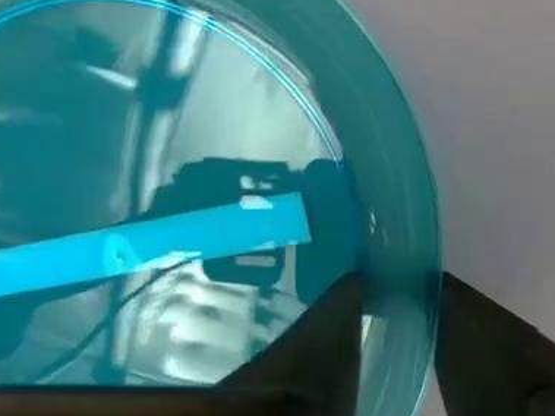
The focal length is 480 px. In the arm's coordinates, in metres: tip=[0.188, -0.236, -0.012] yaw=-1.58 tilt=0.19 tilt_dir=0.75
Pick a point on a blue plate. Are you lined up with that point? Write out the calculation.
Blue plate: pixel (154, 164)
Spot straight below the gripper: (392, 290)
Offset right in the image ≈ -0.053 m
Offset up in the image ≈ 0.030 m
Image right, in the arm's axes = (cos(yaw), sin(yaw)) = (cos(-1.58), sin(-1.58)) = (-0.009, -1.000)
Image up, in the arm's axes = (-sin(yaw), cos(yaw)) = (1.000, -0.009)
Move = offset right × image right + offset up × image up = -0.053 × (-0.009, -1.000) + 0.030 × (1.000, -0.009) = (0.030, 0.053) m
Goal = tip + move = (0.188, -0.236) + (0.030, 0.053) = (0.218, -0.183) m
Length of the move = √(0.030² + 0.053²) = 0.061 m
Lined up (within 0.02 m)? 0.061 ≥ 0.02, so no
